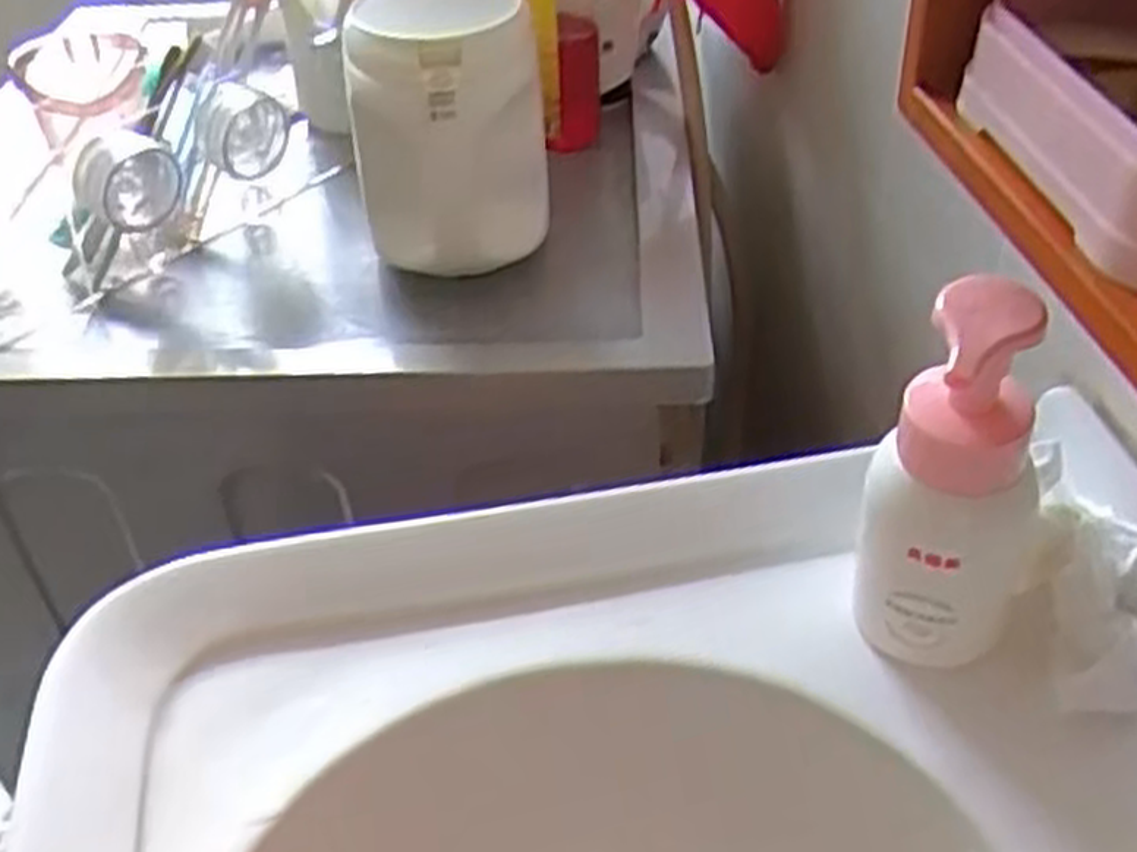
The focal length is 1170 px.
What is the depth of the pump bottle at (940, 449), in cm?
43.8
